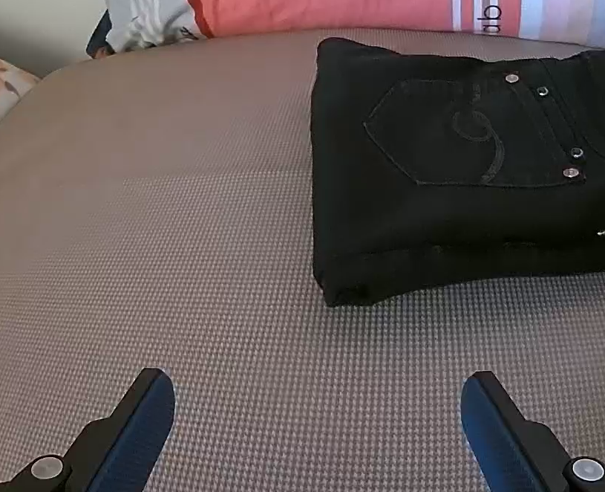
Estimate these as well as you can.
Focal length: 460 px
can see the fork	false
the grey bed cover at (165, 270) z distance from camera	11 inches
distance camera to the point at (4, 444)	8 inches
